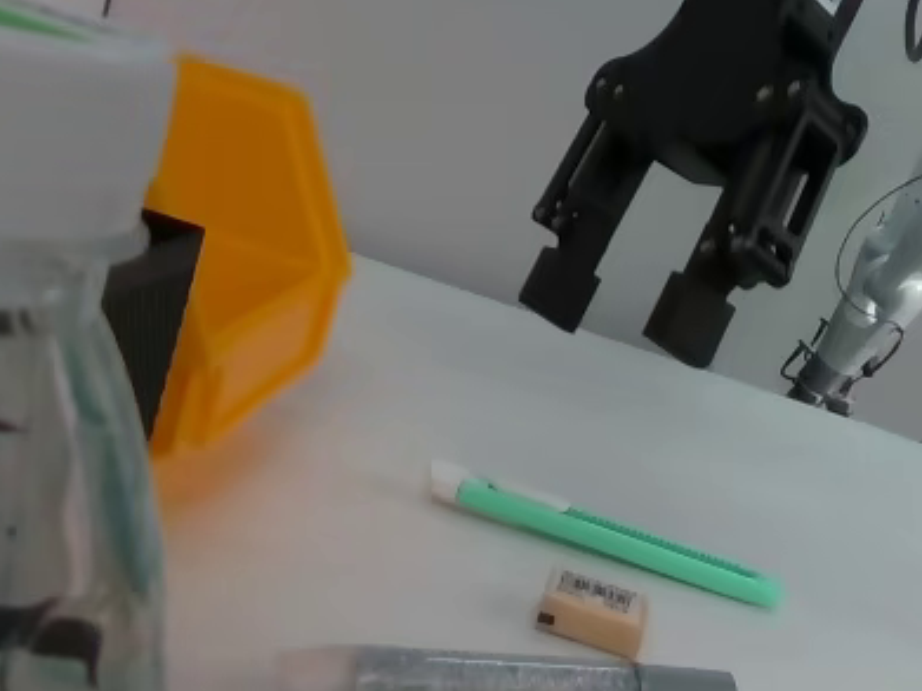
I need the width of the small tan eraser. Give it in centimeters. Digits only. 1.9
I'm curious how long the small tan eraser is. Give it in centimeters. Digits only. 3.1
